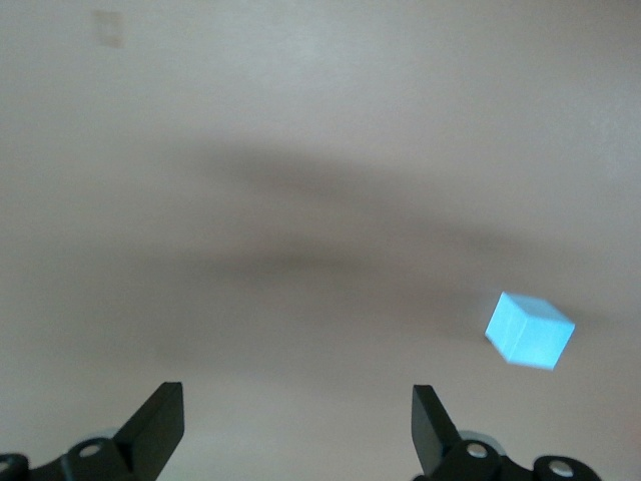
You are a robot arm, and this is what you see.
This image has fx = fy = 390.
Could you check if the surface at column 386, row 237 is closer to the camera than 0.7m?
A) Yes
B) No
Answer: A
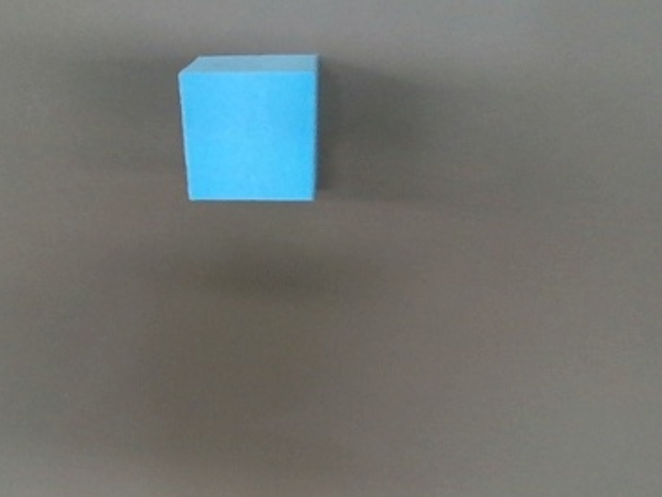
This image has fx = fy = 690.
Could you check if the surface at column 134, row 357 is closer to the camera than 0.2m?
A) Yes
B) No
Answer: B
